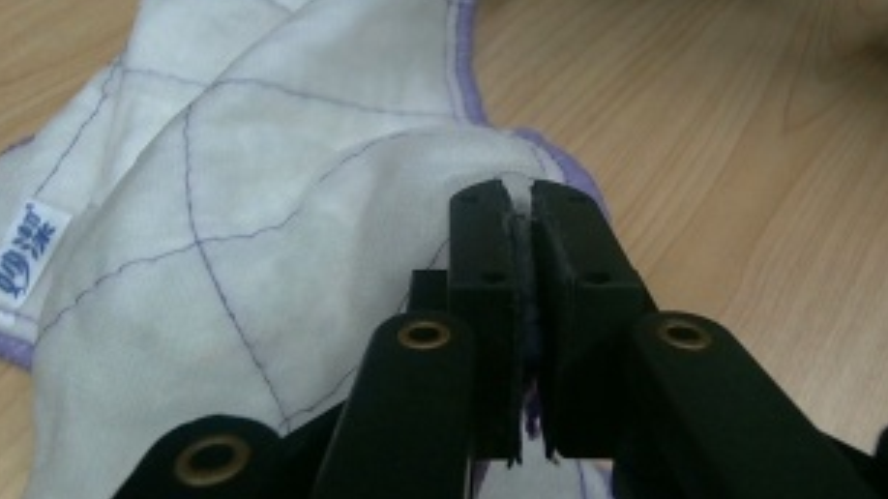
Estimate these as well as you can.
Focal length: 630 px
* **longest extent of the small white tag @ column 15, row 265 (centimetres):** 2.6
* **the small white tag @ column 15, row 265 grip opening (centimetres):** 1.3
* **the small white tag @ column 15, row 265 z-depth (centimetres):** 16.5
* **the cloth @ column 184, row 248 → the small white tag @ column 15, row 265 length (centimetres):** 4.9
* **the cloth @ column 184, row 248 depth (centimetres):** 15.7
